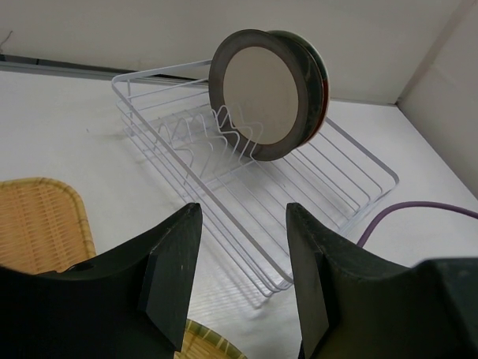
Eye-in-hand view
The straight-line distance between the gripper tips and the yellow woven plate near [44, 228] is 357 mm.
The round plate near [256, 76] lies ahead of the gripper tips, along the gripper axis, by 364 mm.
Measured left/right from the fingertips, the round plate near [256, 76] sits 11 mm to the right.
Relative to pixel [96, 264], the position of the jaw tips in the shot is higher.
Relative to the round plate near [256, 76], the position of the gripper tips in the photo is lower.
